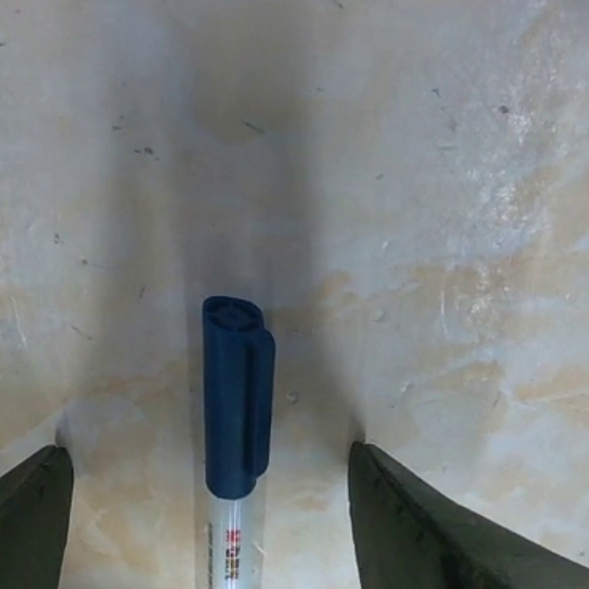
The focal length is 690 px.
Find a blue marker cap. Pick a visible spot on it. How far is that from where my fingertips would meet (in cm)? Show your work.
Where the fingertips would meet: pixel (208, 462), depth ≈ 14.9 cm
Blue marker cap: pixel (237, 339), depth ≈ 12.6 cm
Ahead = object depth - fingertip depth = 12.6 - 14.9 = -2.3 cm
Right of the fingertips ≈ 0.5 cm
Down from the fingertips ≈ -2.5 cm
Distance = √(ahead² + right² + down²) = √((-2.3)² + 0.5² + (-2.5)²) = 3.4 cm
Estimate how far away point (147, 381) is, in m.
0.141
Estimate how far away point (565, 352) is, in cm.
13.6
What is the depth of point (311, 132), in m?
0.116
